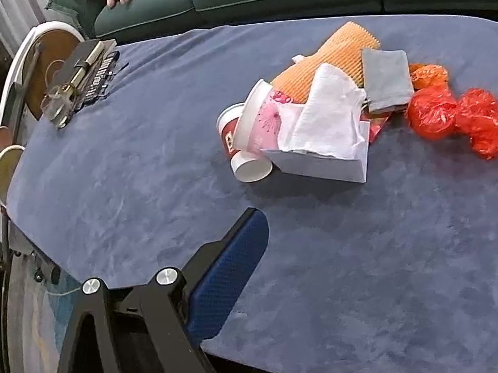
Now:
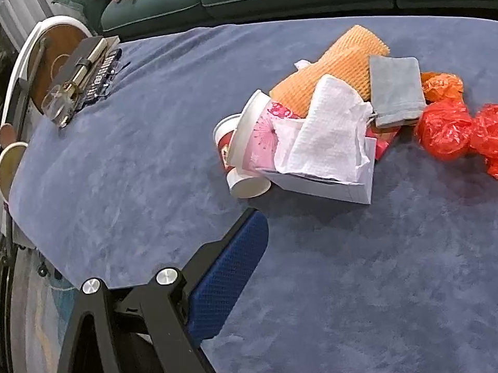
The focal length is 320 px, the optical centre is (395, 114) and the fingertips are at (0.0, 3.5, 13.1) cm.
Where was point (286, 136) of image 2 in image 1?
[288, 119]
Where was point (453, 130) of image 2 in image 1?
[439, 111]
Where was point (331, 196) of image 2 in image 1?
[329, 176]
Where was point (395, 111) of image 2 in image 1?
[386, 97]
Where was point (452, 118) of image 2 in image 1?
[439, 101]
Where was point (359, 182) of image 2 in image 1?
[356, 158]
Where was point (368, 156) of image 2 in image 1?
[363, 136]
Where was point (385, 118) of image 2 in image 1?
[377, 104]
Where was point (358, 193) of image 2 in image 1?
[354, 169]
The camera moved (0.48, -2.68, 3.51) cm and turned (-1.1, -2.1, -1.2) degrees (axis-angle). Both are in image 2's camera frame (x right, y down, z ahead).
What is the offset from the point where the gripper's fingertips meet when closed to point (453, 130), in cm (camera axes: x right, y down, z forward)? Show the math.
Same point in image 1: (439, 111)
Lens distortion: small
Corrected for the turn = (439, 111) rotated by (1.1, 2.1, 1.2) degrees = (451, 106)
Disparity in y = 106 − 130 = -24 px
Pixels from centre = 106 − 114 = -8 px
Depth = (focal length × move down − pixels from centre × move ahead) / disparity = (320 × (-2.68) − (-8) × 3.51) / (-24) = (-857.6 − (-28.08)) / (-24) = -829.52 / (-24) = 34.6 cm
Right of the camera = (x − centre x) × depth / focal length = (453 − 395) × 34.6 / 320 = 6.3 cm
Down from the camera = (y − centre y) × depth / focal length = (130 − 114) × 34.6 / 320 = 1.7 cm
Offset = (right, down, depth) − fingertips = (6.3, 1.7, 34.6) − (0.0, 3.5, 13.1) = (6.3, -1.8, 21.5) cm
Between the fingers? no
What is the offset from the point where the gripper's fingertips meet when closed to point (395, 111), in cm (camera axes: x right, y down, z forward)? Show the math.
Same point in image 1: (386, 97)
Lens distortion: small
Corrected for the turn = (386, 97) rotated by (1.1, 2.1, 1.2) degrees = (398, 91)
Disparity in y = 91 − 111 = -20 px
Pixels from centre = 91 − 114 = -23 px
Depth = (focal length × move down − pixels from centre × move ahead) / disparity = (320 × (-2.68) − (-23) × 3.51) / (-20) = (-857.6 − (-80.73)) / (-20) = -776.87 / (-20) = 38.8 cm
Right of the camera = (x − centre x) × depth / focal length = (395 − 395) × 38.8 / 320 = 0.0 cm
Down from the camera = (y − centre y) × depth / focal length = (111 − 114) × 38.8 / 320 = -0.4 cm
Offset = (right, down, depth) − fingertips = (0.0, -0.4, 38.8) − (0.0, 3.5, 13.1) = (0.0, -3.9, 25.7) cm
Between the fingers? no
